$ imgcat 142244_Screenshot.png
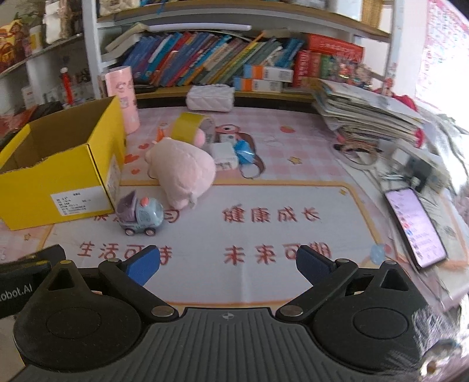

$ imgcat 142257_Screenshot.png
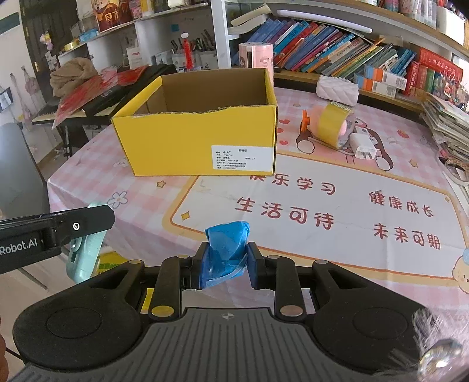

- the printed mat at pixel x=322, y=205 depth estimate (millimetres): 287
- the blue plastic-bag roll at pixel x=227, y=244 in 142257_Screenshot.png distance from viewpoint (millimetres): 135
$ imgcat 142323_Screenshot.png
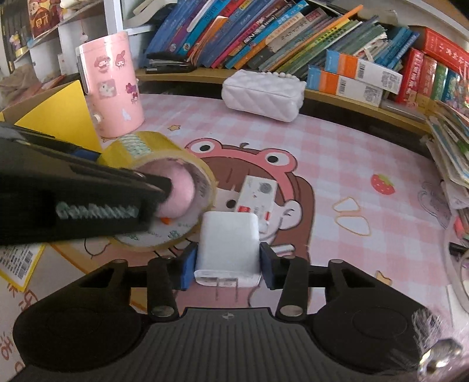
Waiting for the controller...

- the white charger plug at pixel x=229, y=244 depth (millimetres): 129
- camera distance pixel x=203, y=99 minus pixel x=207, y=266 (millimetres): 283
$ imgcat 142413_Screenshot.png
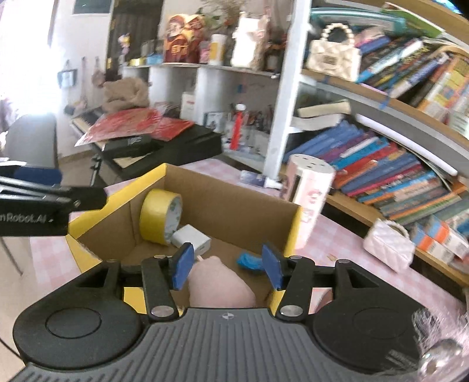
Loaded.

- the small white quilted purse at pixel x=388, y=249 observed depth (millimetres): 353
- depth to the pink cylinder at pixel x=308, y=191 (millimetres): 331
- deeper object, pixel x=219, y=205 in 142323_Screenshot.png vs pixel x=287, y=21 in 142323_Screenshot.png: pixel x=287, y=21 in 142323_Screenshot.png
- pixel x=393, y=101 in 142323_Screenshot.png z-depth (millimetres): 306
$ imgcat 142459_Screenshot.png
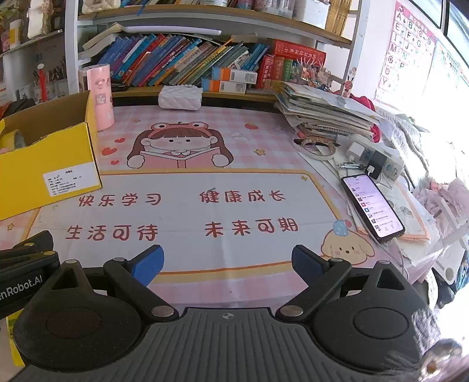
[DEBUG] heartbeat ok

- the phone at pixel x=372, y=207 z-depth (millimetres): 341
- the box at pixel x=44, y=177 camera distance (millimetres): 242
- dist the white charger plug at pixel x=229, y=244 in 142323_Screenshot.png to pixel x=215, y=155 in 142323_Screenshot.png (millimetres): 155
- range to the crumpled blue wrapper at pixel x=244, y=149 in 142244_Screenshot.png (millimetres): 376
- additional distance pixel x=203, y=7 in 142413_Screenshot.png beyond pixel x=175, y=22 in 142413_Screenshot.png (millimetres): 149
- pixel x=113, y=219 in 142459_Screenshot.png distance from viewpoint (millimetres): 278
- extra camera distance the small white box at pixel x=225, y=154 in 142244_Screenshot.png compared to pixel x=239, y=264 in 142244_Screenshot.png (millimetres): 124
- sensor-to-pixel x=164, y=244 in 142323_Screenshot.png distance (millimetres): 173
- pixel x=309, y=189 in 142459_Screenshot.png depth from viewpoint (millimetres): 386
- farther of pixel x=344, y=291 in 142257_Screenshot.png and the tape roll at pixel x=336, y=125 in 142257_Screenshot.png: tape roll at pixel x=336, y=125 in 142257_Screenshot.png
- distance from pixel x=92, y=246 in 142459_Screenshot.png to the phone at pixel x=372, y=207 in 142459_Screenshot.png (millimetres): 458
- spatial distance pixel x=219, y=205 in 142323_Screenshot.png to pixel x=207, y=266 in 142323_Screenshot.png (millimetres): 93
